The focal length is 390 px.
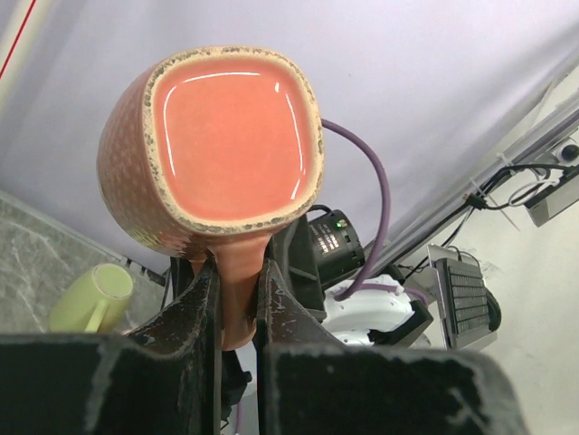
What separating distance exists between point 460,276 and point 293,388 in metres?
0.749

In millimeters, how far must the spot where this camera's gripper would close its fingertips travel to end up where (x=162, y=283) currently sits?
617

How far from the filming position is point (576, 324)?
1271 millimetres

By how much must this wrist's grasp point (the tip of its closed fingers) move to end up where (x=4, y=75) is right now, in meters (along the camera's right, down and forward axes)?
(-0.266, -0.159, 0.216)

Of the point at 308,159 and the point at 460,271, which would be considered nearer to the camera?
the point at 308,159

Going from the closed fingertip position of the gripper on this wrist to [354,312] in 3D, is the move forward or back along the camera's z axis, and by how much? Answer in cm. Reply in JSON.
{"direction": "forward", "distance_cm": 29.9}

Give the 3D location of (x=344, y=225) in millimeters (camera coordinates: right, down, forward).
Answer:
(46, 7, 335)

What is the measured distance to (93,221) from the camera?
67.2 cm

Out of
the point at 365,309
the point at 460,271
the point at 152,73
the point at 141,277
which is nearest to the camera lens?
the point at 152,73

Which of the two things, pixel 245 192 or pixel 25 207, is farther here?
pixel 25 207

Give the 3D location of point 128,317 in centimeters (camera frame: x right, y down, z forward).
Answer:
(-25.1, 15.6, 59.1)

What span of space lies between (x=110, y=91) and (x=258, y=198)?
1.790 ft

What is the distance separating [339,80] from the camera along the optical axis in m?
0.596

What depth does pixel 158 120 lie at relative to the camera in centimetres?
9.6

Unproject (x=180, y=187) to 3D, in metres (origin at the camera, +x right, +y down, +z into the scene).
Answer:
(-0.028, -0.008, 0.099)

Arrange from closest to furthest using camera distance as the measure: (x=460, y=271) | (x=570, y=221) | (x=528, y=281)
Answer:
(x=460, y=271) → (x=570, y=221) → (x=528, y=281)

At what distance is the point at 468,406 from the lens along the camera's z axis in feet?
0.107

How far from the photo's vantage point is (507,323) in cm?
123.5

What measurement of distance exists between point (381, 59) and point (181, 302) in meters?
0.577

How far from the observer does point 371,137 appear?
0.655 metres

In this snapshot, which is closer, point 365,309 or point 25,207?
point 365,309

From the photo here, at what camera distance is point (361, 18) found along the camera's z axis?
55.2 centimetres

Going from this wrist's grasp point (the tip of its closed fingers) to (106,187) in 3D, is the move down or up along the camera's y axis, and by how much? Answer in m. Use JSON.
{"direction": "up", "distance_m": 0.028}

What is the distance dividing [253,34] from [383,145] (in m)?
0.276

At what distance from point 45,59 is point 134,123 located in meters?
0.556

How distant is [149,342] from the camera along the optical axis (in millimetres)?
70

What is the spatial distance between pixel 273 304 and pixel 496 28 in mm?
650
